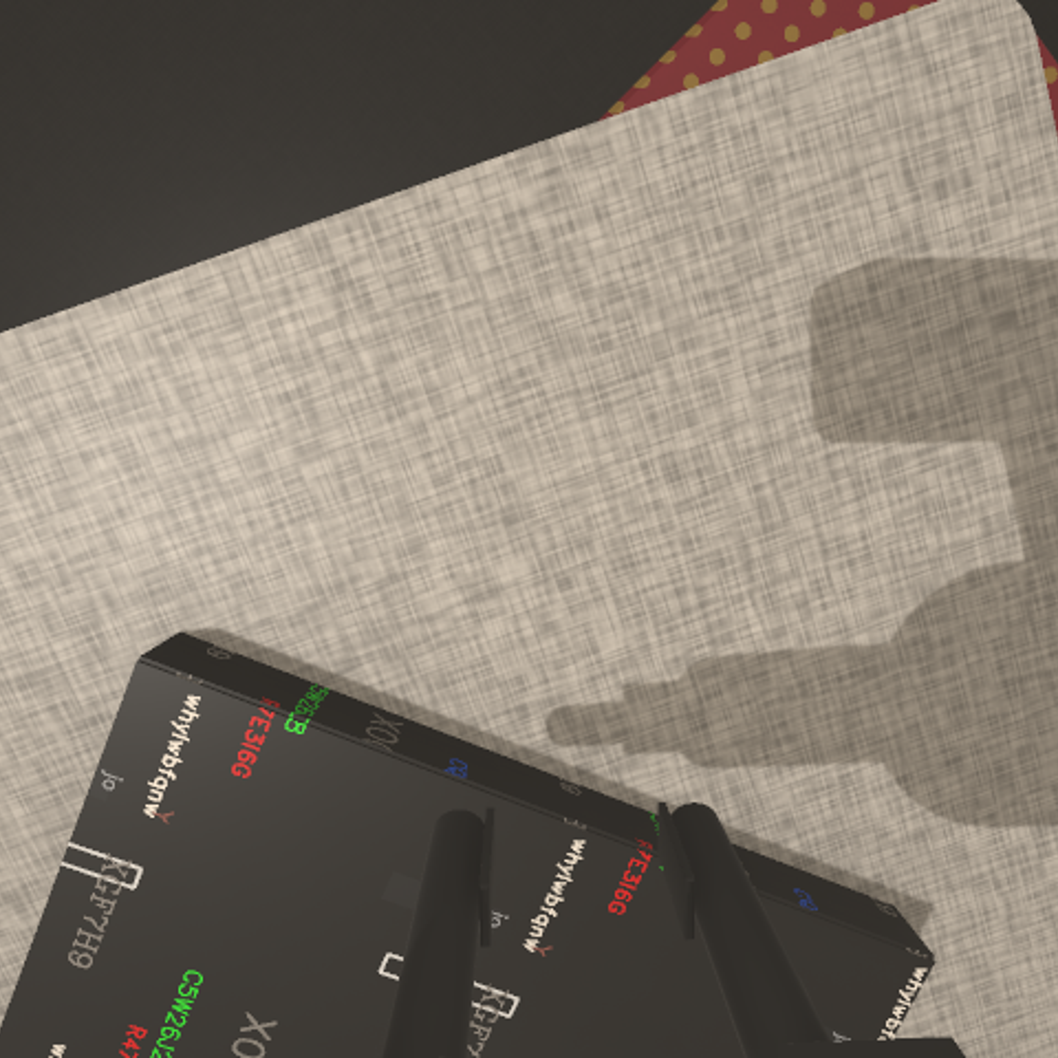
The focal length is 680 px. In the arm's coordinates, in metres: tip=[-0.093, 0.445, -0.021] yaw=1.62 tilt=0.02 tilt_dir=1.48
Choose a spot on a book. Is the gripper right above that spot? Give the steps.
Book: pixel (311, 871)
Going straight down, the gripper lands at: (559, 729)
Gap right in the picture ≈ -0.065 m
Gap up in the picture ≈ -0.027 m
Picture right, in the arm's axes = (cos(yaw), sin(yaw)) = (cos(1.62), sin(1.62)) = (-0.049, 0.999)
Picture up, in the arm's axes = (-sin(yaw), cos(yaw)) = (-0.999, -0.049)
Move = gap right × picture right + gap up × picture up = -0.065 × (-0.049, 0.999) + (-0.027) × (-0.999, -0.049) = (0.030, -0.064) m
New position = tip + move = (-0.093, 0.445) + (0.030, -0.064) = (-0.063, 0.381) m
Length of the move = √(0.030² + (-0.064)²) = 0.071 m
Lined up (within 0.02 m)? 0.071 ≥ 0.02, so no
